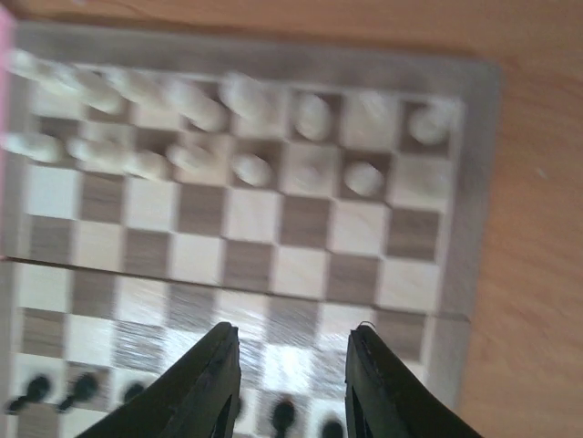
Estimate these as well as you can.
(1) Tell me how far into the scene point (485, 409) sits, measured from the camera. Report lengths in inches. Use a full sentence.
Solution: From where the picture was taken, point (485, 409) is about 9.0 inches away.
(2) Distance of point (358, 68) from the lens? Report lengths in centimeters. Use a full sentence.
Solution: Point (358, 68) sits 19.9 centimeters from the camera.
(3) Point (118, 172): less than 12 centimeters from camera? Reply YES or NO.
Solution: NO
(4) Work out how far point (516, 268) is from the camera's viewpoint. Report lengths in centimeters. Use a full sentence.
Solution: Point (516, 268) lies at roughly 22.0 centimeters from the camera.
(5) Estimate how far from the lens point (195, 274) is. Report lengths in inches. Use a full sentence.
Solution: In camera coordinates, point (195, 274) has a depth of 8.3 inches.
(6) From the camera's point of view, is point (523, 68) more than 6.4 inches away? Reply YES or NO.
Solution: YES
